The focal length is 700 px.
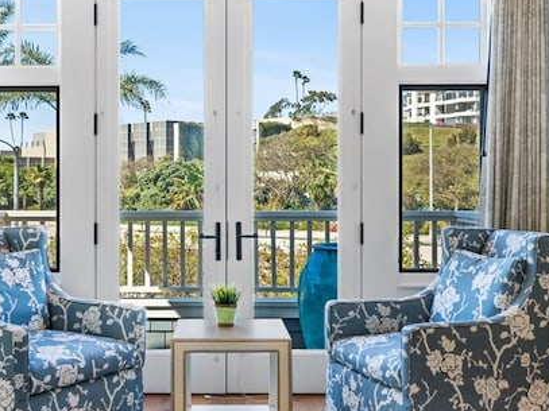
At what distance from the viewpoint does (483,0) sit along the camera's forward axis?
13.0ft

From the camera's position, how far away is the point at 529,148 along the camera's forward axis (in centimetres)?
374

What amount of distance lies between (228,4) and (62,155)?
1.24 meters

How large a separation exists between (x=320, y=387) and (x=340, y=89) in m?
1.65

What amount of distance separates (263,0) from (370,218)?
135 cm

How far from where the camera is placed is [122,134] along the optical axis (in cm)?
388

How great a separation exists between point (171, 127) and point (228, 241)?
0.72m

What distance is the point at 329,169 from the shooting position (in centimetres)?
395

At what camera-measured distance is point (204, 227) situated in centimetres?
391

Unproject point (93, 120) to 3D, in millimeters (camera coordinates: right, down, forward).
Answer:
(-999, -469, 3814)

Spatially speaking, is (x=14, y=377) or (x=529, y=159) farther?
(x=529, y=159)

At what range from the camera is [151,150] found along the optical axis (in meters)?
3.90

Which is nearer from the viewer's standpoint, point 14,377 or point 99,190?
point 14,377

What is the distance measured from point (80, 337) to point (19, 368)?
19.8 inches

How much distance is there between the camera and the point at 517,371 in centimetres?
296

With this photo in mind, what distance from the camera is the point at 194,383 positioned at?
388 centimetres

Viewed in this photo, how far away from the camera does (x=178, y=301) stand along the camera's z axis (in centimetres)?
395

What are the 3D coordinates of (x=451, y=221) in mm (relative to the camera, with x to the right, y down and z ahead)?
(989, 89, 4003)

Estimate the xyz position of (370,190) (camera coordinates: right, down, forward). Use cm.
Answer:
(52, -8, 389)

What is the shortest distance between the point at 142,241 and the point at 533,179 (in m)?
2.13
